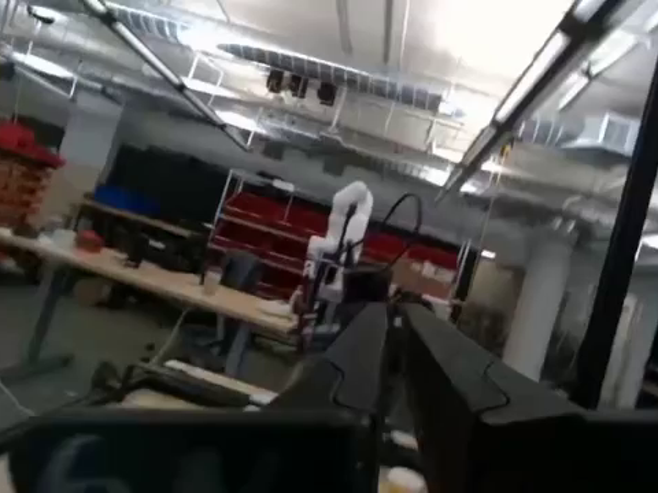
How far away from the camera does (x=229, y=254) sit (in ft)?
10.870

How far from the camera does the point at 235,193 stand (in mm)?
4107

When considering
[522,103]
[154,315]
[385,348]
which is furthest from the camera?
[154,315]

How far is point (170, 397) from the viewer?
0.759 metres

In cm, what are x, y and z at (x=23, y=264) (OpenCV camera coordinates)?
(-249.7, 15.3, 379.9)

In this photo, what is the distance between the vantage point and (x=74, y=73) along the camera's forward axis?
4450mm

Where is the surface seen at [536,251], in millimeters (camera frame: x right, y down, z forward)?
(1970, 45, 4068)

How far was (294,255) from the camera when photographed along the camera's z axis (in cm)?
391.1

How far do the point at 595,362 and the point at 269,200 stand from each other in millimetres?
3579

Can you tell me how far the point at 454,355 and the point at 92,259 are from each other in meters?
2.540

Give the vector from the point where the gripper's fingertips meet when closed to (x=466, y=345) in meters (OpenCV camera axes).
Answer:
(0.007, -0.002, -0.030)

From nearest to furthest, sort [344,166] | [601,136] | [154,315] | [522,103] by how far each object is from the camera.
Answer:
[522,103], [601,136], [154,315], [344,166]

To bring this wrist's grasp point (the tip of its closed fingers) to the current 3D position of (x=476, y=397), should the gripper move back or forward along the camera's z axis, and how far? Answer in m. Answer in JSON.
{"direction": "back", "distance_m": 0.047}

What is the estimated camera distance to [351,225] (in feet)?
7.568

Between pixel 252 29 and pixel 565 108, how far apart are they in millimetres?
2515

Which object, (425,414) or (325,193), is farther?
(325,193)

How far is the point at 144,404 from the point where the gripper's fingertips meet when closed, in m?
0.705

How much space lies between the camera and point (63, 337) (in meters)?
3.063

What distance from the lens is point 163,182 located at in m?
4.087

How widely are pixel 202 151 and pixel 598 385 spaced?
4243 millimetres

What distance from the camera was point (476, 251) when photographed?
413.2cm

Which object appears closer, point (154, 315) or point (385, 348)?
point (385, 348)

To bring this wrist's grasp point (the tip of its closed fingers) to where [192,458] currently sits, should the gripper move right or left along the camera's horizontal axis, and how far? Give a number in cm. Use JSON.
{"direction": "left", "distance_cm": 2.9}

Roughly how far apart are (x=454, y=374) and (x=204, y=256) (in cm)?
307.7

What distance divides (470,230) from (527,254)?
1.881ft

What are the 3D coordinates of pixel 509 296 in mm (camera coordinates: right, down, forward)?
(1699, 471, 4059)

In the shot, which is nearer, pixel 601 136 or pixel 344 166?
pixel 601 136
